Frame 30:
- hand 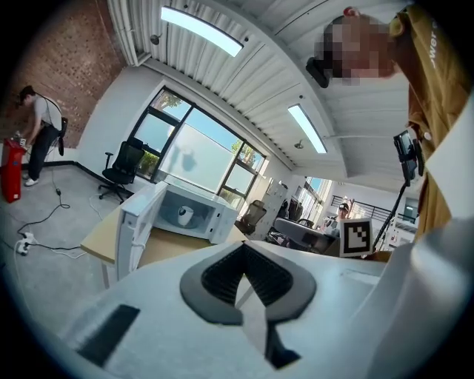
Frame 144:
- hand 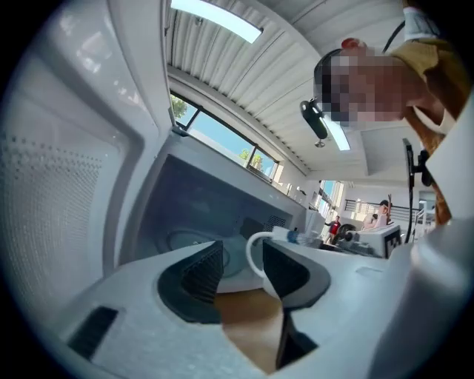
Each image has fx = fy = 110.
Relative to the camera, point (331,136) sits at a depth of 1.77 metres.
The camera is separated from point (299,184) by 3.24 metres.
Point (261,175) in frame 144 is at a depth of 2.96 metres.
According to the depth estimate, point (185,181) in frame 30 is 2.59 metres from the camera.
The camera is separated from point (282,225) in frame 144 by 0.27 metres.
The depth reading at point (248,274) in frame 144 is 0.23 metres.
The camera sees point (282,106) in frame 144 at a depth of 1.74 metres.
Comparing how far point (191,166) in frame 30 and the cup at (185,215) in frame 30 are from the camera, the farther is point (191,166) in frame 30.
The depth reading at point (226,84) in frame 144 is 1.70 metres.
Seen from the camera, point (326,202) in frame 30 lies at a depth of 5.20 metres.
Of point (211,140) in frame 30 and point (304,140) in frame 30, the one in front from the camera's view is point (304,140) in frame 30.
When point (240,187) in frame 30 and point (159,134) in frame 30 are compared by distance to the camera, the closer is point (159,134) in frame 30.
